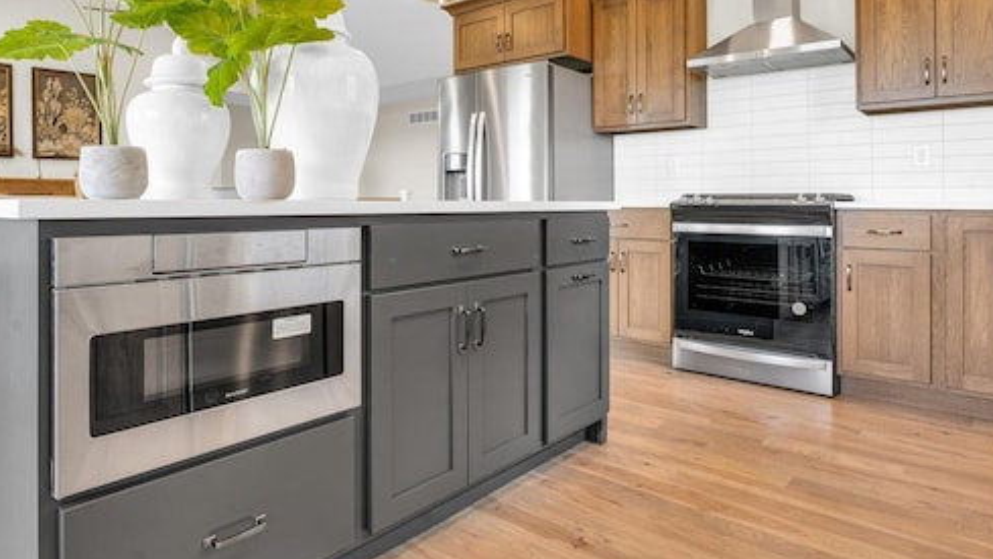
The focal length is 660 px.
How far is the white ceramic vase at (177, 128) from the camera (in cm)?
154.1
